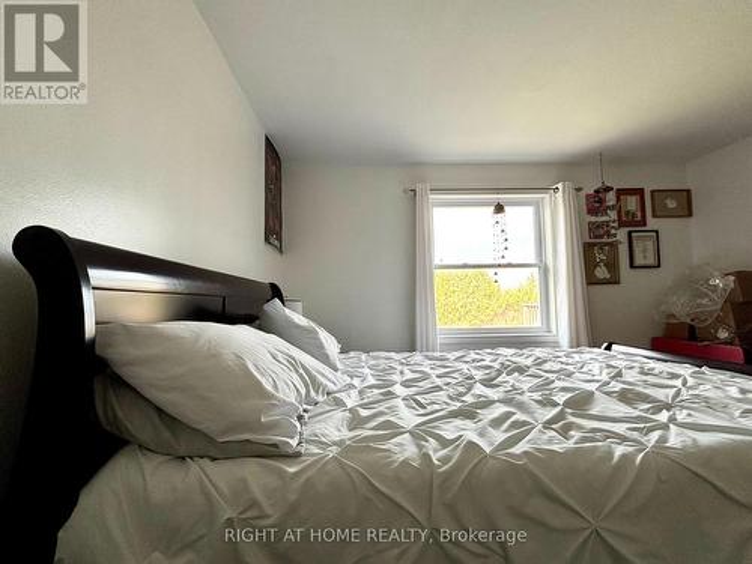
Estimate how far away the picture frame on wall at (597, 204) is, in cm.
349.2
